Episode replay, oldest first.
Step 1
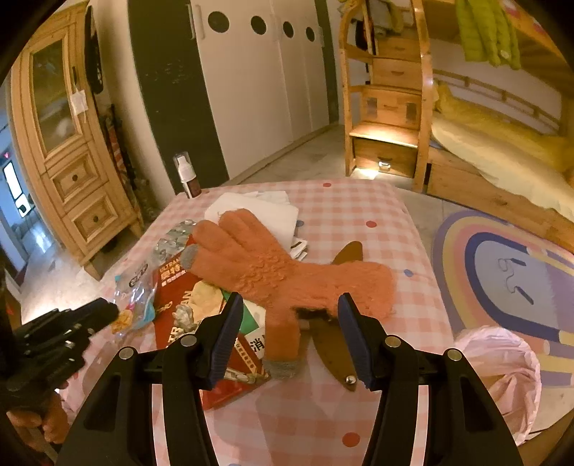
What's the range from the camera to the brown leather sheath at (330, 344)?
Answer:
16.5 cm
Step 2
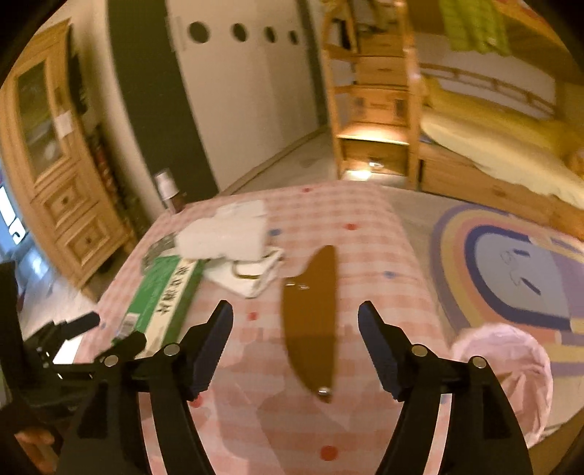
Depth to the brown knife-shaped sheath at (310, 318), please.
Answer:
18.3 cm
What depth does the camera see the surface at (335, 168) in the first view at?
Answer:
141.3 cm
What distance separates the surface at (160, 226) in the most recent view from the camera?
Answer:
38.5 cm
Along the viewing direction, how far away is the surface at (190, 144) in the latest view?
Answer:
101.5 cm
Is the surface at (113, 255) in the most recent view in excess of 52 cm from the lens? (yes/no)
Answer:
yes
